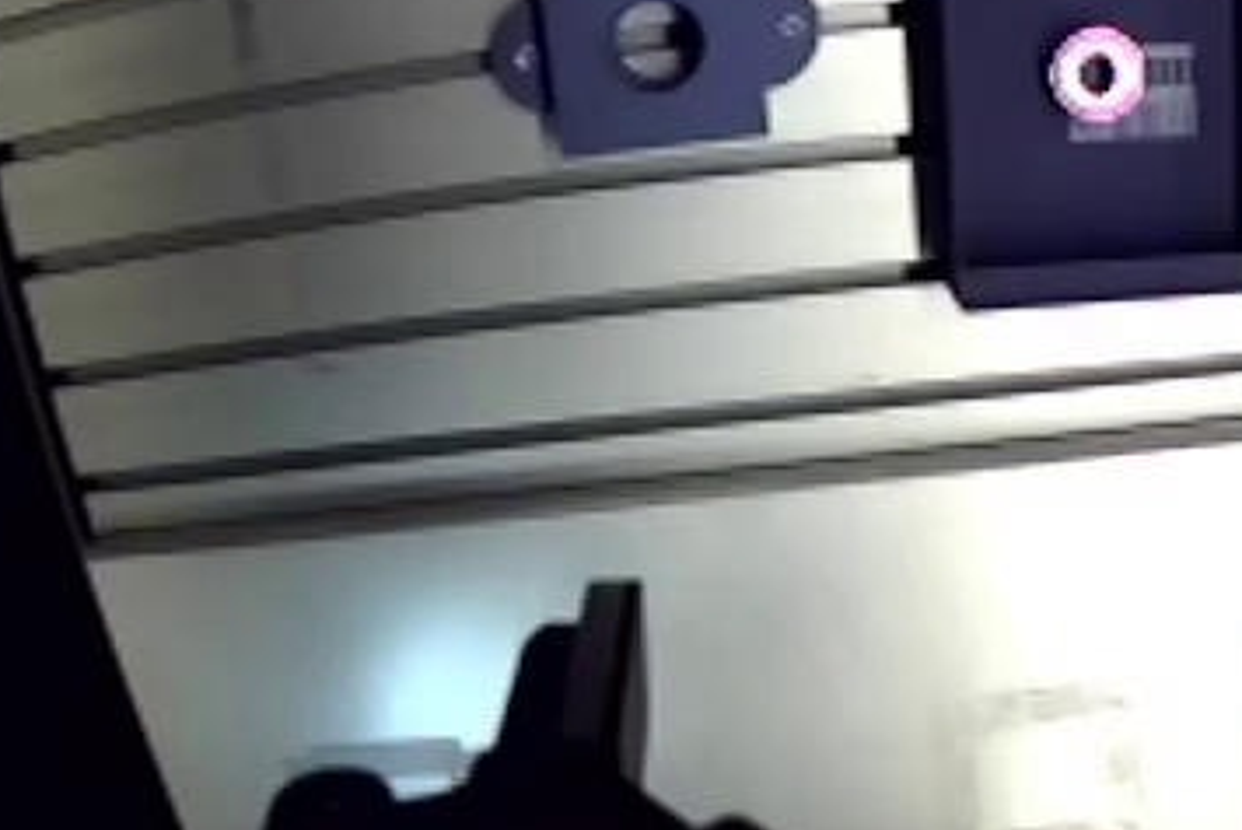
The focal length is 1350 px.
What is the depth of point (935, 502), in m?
0.539
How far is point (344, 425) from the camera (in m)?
0.534
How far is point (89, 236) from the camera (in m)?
0.500
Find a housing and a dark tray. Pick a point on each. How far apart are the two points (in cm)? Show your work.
Housing: at (572, 82), depth ≈ 45.8 cm
Dark tray: at (1082, 229), depth ≈ 49.9 cm
Difference across the image ≈ 19.5 cm
Depth difference = 49.9 - 45.8 = 4.1 cm
Distance = √(difference across the image² + depth difference²) = √(19.5² + 4.1²) = 19.9 cm
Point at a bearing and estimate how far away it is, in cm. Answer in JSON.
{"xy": [1100, 71], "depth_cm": 47.5}
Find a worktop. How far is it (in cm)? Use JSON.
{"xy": [659, 534], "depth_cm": 54.1}
